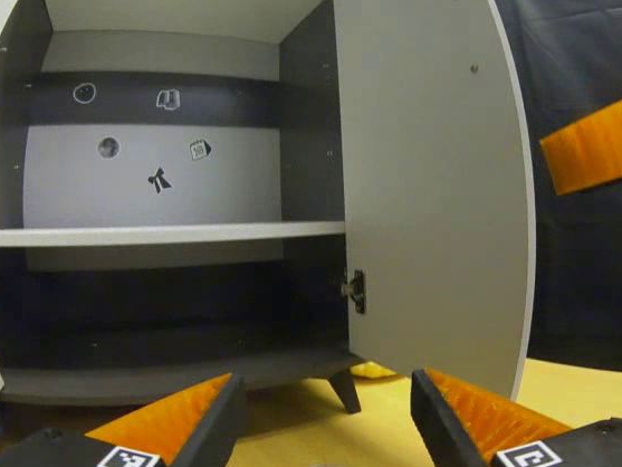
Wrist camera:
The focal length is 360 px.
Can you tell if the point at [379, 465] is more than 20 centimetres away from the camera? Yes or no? yes
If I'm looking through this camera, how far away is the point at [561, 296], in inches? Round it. 33 inches
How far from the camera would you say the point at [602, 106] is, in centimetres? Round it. 71 centimetres
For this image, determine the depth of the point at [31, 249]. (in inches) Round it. 19 inches
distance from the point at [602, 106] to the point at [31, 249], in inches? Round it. 55 inches
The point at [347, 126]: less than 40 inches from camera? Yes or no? yes
